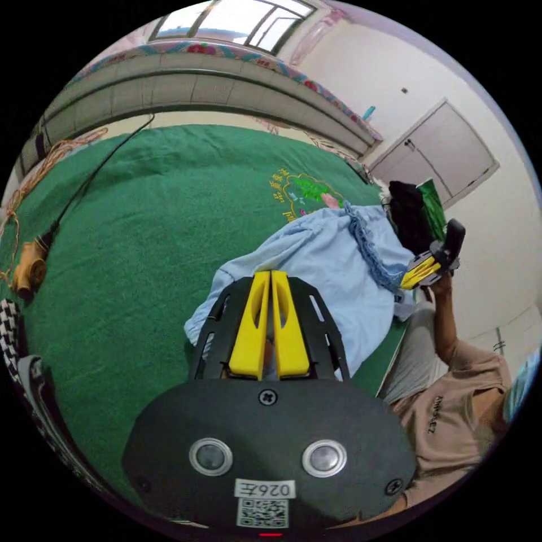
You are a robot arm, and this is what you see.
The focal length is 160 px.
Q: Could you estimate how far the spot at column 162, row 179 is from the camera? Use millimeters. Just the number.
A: 214
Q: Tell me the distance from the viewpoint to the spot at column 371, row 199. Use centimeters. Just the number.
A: 62.8
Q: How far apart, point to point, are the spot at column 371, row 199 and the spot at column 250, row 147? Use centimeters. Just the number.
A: 60.5
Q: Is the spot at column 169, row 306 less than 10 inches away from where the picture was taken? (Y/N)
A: Y
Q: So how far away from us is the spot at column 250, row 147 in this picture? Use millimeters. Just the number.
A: 342
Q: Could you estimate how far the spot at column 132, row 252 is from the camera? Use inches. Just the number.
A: 6.2
